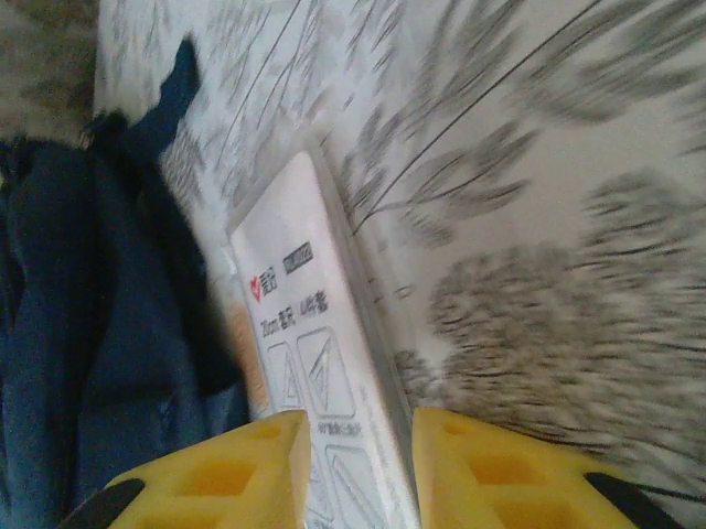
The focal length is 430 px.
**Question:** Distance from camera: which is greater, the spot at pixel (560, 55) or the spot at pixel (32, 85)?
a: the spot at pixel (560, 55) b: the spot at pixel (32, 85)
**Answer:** b

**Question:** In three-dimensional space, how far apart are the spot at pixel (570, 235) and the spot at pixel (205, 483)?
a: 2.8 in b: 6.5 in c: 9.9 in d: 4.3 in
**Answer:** a

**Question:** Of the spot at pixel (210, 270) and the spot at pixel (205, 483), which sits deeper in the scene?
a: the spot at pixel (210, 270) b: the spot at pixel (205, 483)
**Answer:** a

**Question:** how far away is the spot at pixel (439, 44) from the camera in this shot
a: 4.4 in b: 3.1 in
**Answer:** b

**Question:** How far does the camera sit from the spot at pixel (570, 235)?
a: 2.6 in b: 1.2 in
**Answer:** a

